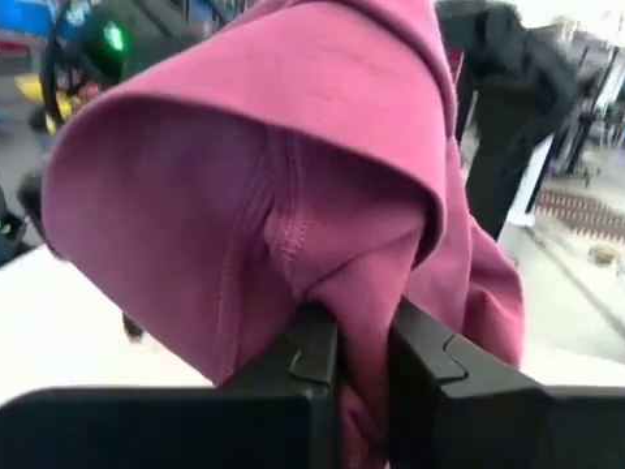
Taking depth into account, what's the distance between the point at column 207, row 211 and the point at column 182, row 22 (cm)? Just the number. 22.8
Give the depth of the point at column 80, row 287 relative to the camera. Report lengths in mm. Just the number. 343
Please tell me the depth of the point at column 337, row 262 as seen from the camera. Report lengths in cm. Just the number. 8.4
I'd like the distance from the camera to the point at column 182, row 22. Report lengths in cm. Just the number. 27.2
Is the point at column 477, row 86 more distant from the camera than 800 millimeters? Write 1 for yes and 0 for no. 0
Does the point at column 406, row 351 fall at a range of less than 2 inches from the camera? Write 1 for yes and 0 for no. 0
